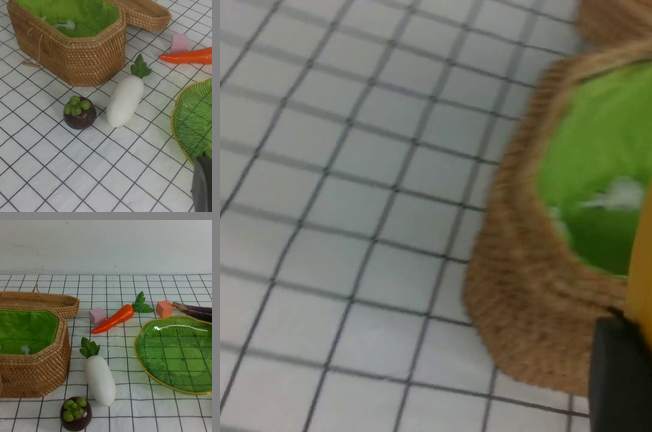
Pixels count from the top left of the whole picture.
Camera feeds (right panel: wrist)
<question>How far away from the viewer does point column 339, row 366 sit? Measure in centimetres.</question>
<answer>33.1 centimetres</answer>
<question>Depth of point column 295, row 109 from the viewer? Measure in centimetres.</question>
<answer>40.7 centimetres</answer>
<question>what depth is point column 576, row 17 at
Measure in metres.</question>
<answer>0.440 metres</answer>
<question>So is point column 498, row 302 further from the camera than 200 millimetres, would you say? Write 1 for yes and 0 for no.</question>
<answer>1</answer>
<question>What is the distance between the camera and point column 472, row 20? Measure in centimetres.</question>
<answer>43.5 centimetres</answer>
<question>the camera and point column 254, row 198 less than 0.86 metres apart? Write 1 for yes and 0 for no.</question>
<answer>1</answer>
